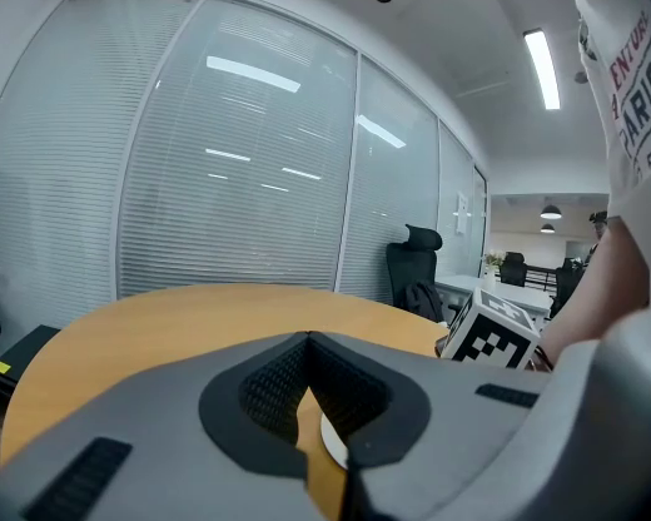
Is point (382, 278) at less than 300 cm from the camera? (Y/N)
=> Y.
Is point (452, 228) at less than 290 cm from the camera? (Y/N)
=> Y.
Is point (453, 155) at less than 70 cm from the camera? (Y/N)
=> N.
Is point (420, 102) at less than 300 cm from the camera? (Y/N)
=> Y.
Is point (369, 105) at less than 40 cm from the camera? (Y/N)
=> N.
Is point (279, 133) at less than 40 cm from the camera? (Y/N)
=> N.
